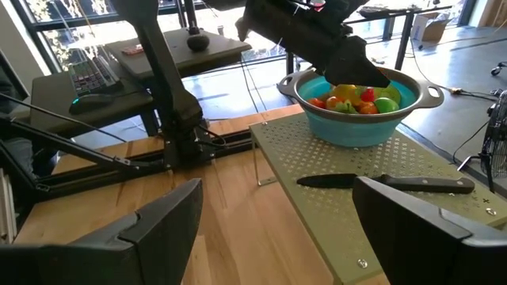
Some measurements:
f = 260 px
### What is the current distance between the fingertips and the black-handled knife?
about 29 cm

